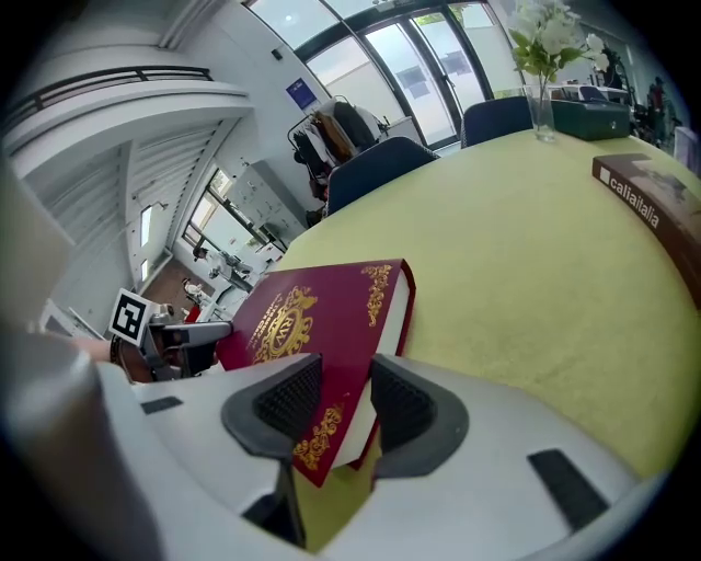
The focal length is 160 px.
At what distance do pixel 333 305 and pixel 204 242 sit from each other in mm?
6070

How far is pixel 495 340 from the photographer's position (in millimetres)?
103

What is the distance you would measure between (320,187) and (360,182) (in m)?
2.237

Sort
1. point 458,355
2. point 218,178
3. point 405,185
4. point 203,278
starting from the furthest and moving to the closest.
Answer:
point 203,278, point 218,178, point 405,185, point 458,355

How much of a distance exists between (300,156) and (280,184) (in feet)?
2.505

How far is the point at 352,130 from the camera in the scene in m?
1.836

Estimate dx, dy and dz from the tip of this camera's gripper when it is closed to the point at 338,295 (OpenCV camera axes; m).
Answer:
(-0.004, -0.031, 0.059)

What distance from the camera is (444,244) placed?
19.3cm

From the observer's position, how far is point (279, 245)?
3.238 metres

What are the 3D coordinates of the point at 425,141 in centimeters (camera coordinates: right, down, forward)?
(134.7, -234.5, 230.7)

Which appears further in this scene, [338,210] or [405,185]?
[338,210]

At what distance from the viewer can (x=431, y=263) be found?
188mm

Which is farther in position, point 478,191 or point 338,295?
point 478,191

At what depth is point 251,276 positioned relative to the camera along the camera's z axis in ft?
13.508

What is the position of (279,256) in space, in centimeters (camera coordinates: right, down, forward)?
(-148.1, -36.3, 333.6)

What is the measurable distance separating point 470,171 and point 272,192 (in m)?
2.965

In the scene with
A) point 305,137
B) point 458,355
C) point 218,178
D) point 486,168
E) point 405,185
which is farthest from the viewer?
point 218,178

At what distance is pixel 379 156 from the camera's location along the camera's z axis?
42.3 centimetres

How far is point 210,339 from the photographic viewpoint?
188 millimetres

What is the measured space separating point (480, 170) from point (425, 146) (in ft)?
10.442

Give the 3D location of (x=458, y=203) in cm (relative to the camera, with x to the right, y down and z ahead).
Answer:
(17.2, -11.2, 22.2)

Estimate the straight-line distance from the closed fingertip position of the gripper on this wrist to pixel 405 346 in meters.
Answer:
0.074

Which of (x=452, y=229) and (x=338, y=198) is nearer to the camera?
(x=452, y=229)

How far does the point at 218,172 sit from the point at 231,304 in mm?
3191

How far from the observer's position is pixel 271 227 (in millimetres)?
2961

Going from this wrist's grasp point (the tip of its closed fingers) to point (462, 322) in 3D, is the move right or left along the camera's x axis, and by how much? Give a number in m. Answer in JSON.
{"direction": "right", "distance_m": 0.109}

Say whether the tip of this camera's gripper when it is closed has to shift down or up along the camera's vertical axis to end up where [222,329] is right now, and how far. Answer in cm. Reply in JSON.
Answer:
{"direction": "down", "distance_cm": 2.9}
